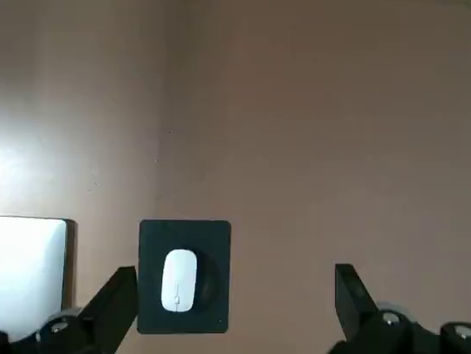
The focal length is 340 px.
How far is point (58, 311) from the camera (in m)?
0.58
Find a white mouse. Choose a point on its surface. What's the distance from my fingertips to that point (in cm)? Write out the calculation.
Where the fingertips would meet: pixel (239, 266), depth ≈ 15.6 cm
White mouse: pixel (180, 264), depth ≈ 58.6 cm
Ahead = object depth - fingertip depth = 58.6 - 15.6 = 43.0 cm
Right of the fingertips ≈ -12.6 cm
Down from the fingertips ≈ 14.7 cm
Total distance = sqrt(ahead^2 + right^2 + down^2) = sqrt(43.0^2 + (-12.6)^2 + 14.7^2) = 47.2 cm
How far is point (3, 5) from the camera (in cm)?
57.7
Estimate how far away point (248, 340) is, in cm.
62.5
